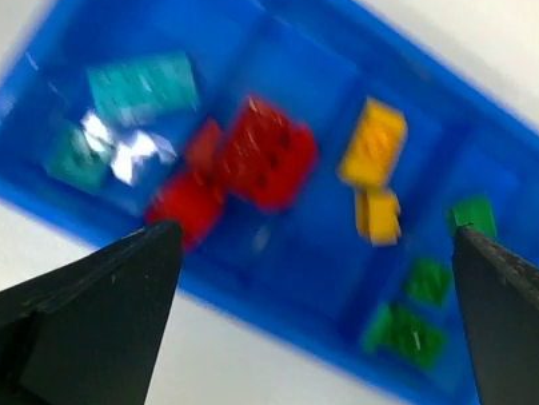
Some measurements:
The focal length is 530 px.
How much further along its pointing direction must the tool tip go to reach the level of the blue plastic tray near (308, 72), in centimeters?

Approximately 22.1cm

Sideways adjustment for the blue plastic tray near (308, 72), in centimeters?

1.5cm to the left

